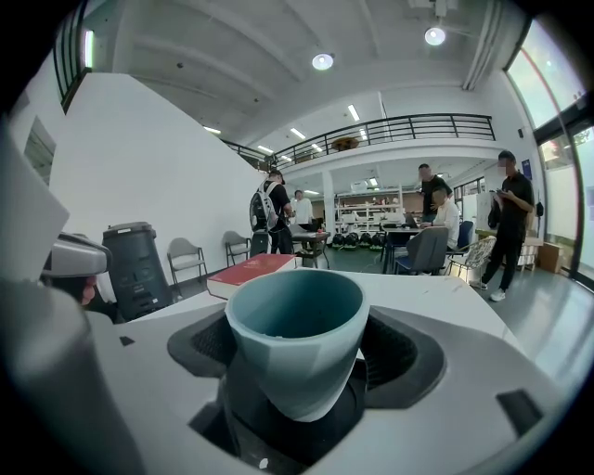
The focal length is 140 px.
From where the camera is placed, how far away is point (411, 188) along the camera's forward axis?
5.152 meters

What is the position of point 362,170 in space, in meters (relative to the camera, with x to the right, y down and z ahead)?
(1.909, -1.990, 3.750)

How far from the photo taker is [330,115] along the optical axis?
4574 mm

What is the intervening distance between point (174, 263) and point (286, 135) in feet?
22.602

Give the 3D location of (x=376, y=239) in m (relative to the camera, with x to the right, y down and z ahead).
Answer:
(1.790, 0.069, 2.984)

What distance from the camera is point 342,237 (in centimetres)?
338.5

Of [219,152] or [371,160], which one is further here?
[371,160]

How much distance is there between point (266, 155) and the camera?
5034 mm

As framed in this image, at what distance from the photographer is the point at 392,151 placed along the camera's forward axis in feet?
9.145

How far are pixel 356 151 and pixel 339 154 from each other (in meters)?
0.484

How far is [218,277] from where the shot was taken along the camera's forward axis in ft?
1.095

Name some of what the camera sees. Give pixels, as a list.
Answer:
- cup (297, 324)

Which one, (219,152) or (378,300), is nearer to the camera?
(378,300)

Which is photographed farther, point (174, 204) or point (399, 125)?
point (399, 125)

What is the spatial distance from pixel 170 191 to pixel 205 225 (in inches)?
30.82

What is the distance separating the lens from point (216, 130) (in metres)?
4.909

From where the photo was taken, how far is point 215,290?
32.7 centimetres

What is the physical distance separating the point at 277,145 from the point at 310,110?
3183 millimetres
